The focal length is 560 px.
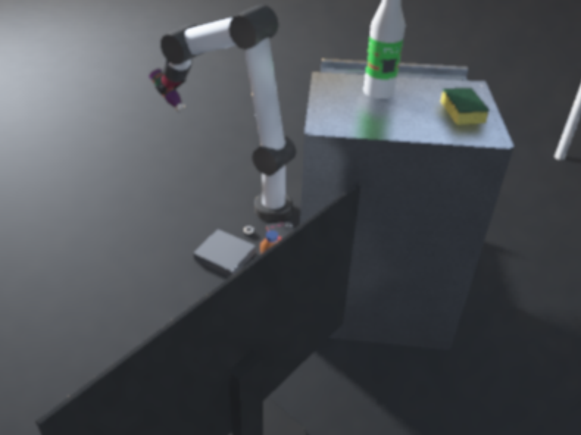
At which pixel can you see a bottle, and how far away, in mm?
(386,40), 996 mm

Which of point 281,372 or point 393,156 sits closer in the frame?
point 393,156

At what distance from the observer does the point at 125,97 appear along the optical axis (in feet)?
7.075

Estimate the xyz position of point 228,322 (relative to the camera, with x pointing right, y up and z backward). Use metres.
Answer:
(-0.092, -0.155, -0.845)

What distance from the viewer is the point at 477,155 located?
96.4 centimetres

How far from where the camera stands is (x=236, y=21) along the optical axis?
128.7cm

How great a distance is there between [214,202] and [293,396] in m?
0.676

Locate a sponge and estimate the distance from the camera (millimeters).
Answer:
(465, 106), 995 millimeters

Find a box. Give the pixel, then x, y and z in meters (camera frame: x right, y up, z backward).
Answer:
(224, 253), at (-0.173, -0.092, -1.473)

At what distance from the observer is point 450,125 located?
100.1 cm

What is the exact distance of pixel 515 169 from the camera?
6.081 ft

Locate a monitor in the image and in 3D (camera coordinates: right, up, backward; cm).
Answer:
[208,385], at (-12.8, -25.8, -88.5)

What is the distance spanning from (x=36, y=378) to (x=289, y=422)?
21.49 inches

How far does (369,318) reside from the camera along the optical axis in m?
1.258

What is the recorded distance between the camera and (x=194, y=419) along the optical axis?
2.958ft

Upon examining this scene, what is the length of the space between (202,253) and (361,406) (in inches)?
21.77

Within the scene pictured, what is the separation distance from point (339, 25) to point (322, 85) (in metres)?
1.842

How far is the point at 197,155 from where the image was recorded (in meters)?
1.865

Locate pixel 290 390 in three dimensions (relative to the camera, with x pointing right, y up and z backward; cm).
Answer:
(0.0, -36.0, -120.9)
